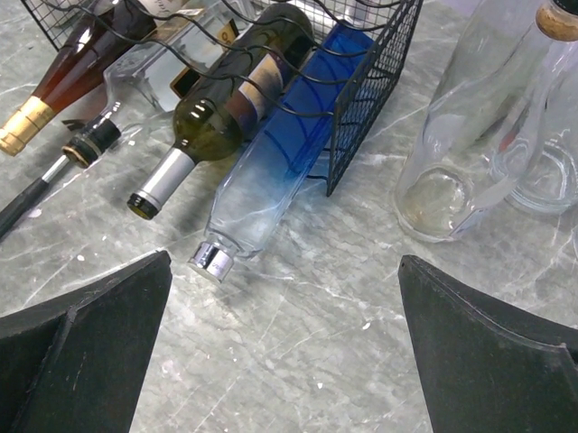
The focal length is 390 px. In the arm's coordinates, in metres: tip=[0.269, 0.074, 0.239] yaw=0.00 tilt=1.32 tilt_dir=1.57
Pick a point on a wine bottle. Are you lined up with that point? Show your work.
Wine bottle: at (222, 108)
Going straight down, the gripper lands at: (291, 345)
Offset right in the image ≈ -0.069 m
Offset up in the image ≈ 0.210 m
Image right, in the arm's axes = (cos(yaw), sin(yaw)) = (cos(0.00), sin(0.00)) = (1.000, 0.000)
Image up, in the arm's axes = (-sin(yaw), cos(yaw)) = (0.000, 1.000)
Move = offset right · image right + offset up · image up = -0.069 · (1.000, 0.000) + 0.210 · (0.000, 1.000) = (-0.069, 0.210) m
New position = tip + move = (0.269, 0.074) + (-0.069, 0.210) = (0.200, 0.284) m
Length of the move = √((-0.069)² + 0.210²) = 0.221 m
Lined up (within 0.02 m)? 0.221 ≥ 0.02, so no
